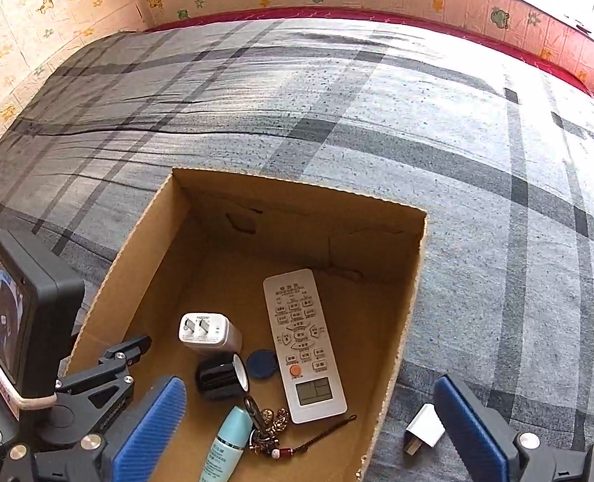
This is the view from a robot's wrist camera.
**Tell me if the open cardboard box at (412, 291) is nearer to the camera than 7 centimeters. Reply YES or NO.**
NO.

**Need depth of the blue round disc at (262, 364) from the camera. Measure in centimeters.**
About 25.5 centimeters.

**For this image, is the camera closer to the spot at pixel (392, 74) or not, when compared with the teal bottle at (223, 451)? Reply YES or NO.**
NO.

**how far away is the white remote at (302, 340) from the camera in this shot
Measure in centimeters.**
About 24.7 centimeters.

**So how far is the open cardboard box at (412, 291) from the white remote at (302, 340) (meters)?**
About 0.119 meters.

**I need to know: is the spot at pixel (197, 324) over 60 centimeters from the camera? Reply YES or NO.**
NO.

